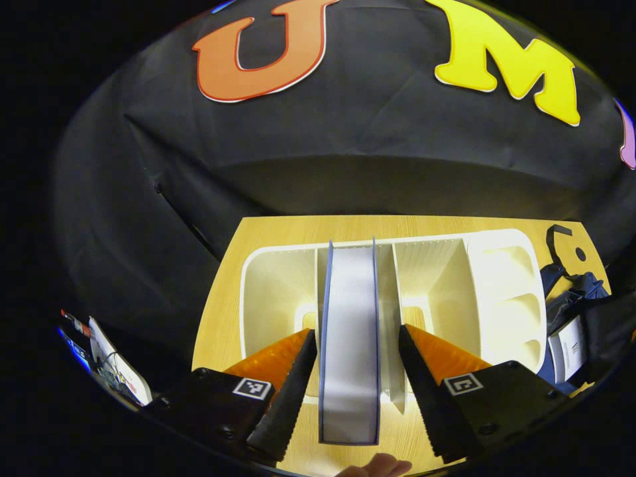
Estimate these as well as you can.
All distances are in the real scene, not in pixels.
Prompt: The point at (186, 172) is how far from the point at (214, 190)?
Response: Roughly 105 mm.

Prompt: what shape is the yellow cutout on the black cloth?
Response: It's shaped like a capital letter M.

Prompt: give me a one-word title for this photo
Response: Gripper

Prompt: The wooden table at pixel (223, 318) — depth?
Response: 373 mm.

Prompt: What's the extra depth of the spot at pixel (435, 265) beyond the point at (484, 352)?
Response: About 101 mm further away.

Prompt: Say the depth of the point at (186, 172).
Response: 449 mm, roughly.

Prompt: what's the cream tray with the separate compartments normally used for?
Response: Sorting and holding small items

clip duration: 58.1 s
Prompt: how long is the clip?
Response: The clip is 58.1 s long.

